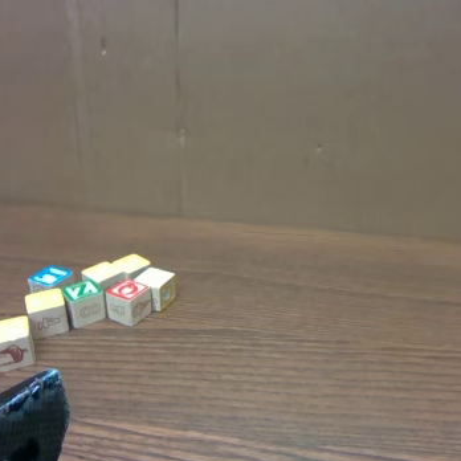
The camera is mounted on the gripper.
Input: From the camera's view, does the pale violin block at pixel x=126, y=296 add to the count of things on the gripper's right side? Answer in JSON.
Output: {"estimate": "no"}
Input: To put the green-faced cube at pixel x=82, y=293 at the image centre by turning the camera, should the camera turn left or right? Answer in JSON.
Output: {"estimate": "left"}
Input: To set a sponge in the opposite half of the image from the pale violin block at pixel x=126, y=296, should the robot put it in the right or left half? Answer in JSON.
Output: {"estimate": "right"}
